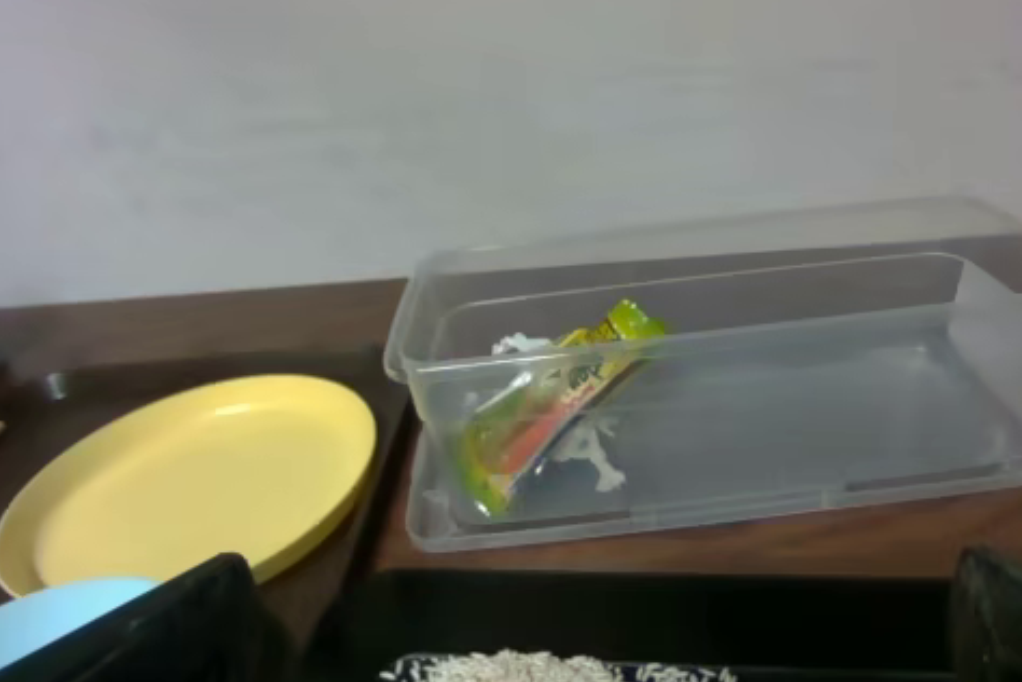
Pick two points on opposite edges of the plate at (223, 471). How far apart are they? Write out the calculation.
True span ≈ 18.3 cm
Opposite edges: (20, 493), (362, 471)
Span in the image = √((362 - 20)² + (493 - 471)²) = 343 px
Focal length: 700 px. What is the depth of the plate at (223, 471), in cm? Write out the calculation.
Depth = focal length × true span / span in the image = 700 × 18.3 / 343 = 37.3 cm
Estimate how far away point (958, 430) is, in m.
0.371
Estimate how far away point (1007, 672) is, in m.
0.079
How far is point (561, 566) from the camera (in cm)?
31.7
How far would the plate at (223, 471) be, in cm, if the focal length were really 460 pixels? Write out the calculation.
Depth = focal length × true span / span in the image = 460 × 18.3 / 343 = 24.5 cm
